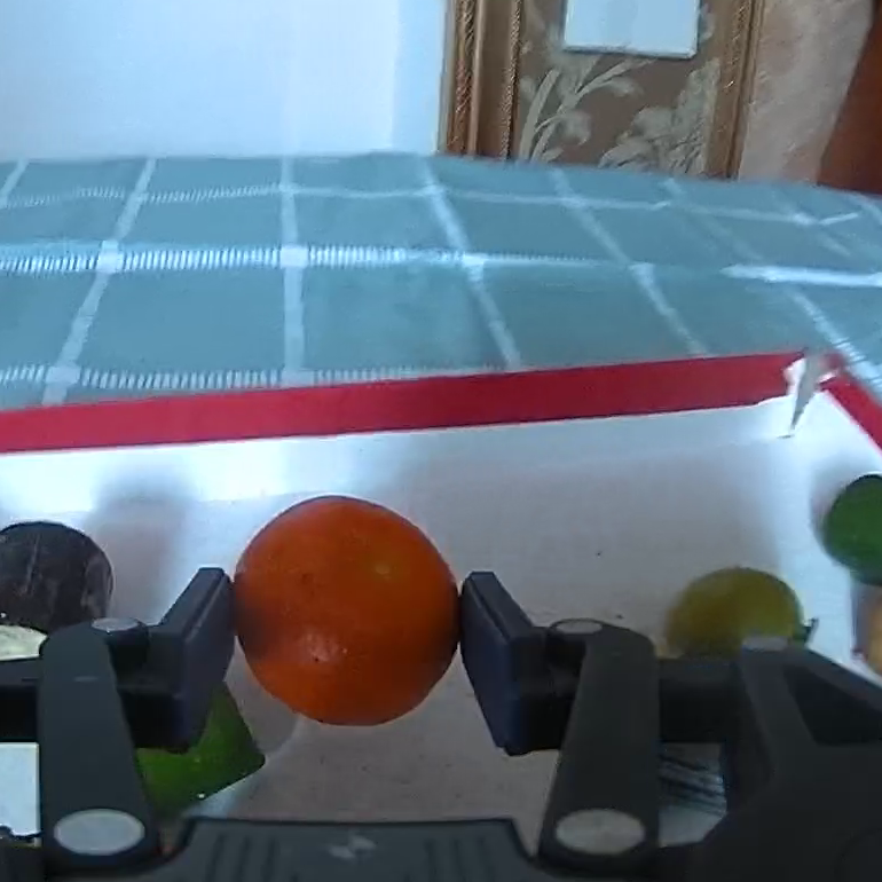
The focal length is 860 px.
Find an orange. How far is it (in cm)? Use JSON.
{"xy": [345, 598], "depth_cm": 13.1}
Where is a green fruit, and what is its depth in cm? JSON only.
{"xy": [879, 536], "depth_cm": 21.4}
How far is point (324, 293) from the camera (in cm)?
38.9
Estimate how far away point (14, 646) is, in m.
0.163
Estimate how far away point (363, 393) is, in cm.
25.7
